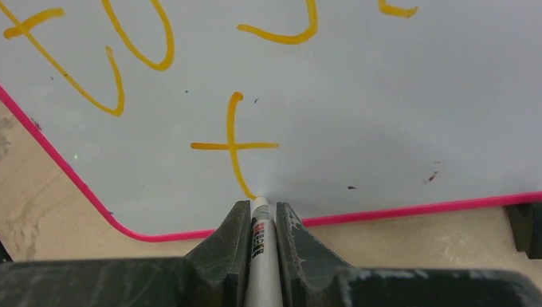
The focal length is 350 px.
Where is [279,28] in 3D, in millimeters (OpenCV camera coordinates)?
(3, -49, 135)

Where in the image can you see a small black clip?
(536, 229)

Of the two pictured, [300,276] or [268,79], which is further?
[268,79]

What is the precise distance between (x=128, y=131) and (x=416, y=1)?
144mm

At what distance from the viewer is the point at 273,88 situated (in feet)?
0.50

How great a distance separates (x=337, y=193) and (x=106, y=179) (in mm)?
134

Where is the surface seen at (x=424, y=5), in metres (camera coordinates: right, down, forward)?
(0.055, -0.052, 0.122)

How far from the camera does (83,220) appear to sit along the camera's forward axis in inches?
11.47

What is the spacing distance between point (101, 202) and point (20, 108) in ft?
0.23

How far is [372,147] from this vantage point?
164 mm

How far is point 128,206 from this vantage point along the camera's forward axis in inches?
8.54

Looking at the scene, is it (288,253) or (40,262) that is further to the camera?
(288,253)

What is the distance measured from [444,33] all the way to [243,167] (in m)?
0.11

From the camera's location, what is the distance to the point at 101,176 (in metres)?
0.20

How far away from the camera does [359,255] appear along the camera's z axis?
8.21 inches

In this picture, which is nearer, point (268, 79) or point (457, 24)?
point (457, 24)

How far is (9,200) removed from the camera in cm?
33.0

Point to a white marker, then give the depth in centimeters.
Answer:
[262,257], 9.9 centimeters

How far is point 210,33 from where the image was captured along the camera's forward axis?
0.461 ft
